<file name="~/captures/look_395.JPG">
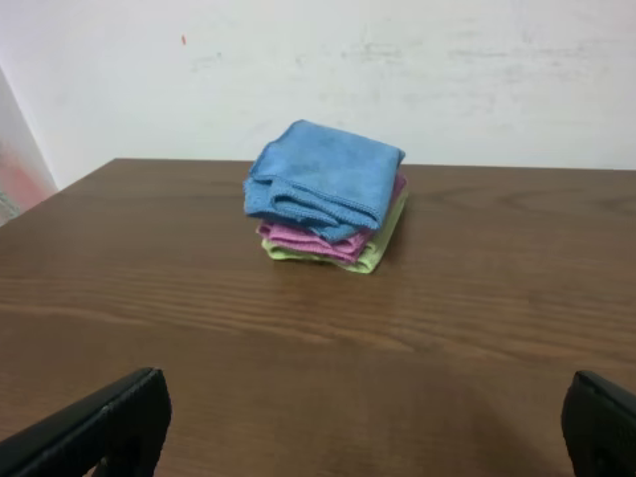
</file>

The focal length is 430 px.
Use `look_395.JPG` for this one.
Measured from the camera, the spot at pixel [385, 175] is 40 centimetres away.
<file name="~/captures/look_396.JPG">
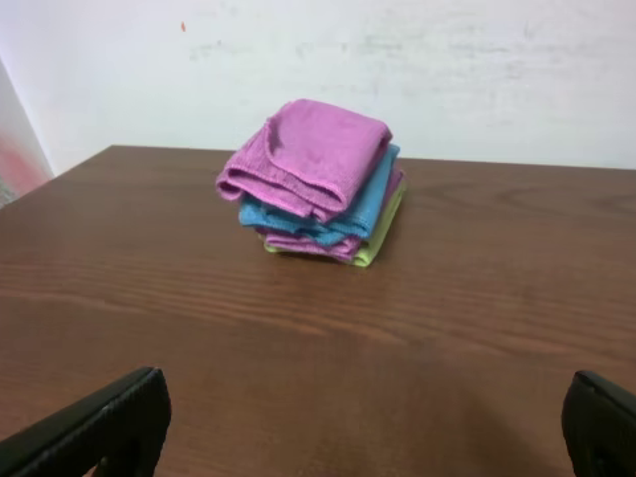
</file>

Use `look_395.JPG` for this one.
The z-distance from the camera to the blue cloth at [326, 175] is 39 centimetres.
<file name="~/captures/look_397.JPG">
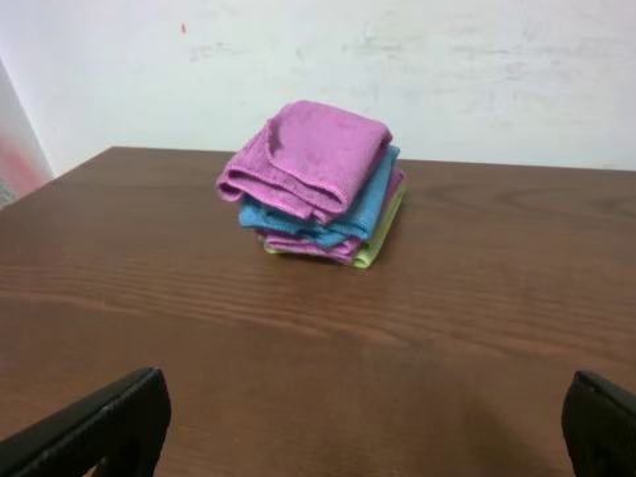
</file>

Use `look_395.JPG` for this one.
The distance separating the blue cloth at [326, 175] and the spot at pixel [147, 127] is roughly 49 centimetres.
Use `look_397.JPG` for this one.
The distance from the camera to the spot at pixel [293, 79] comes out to 65 centimetres.
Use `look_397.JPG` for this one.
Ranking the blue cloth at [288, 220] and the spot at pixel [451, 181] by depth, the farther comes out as the spot at pixel [451, 181].
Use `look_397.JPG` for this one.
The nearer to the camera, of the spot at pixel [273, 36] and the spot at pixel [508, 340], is the spot at pixel [508, 340].
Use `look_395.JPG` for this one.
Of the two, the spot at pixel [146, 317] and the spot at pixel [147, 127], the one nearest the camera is the spot at pixel [146, 317].
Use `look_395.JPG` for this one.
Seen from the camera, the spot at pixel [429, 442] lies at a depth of 25 centimetres.
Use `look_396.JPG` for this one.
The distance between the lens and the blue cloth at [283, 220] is 38 centimetres.
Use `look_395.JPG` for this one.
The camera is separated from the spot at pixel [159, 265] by 45 centimetres.
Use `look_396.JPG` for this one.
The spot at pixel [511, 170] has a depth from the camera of 56 centimetres.
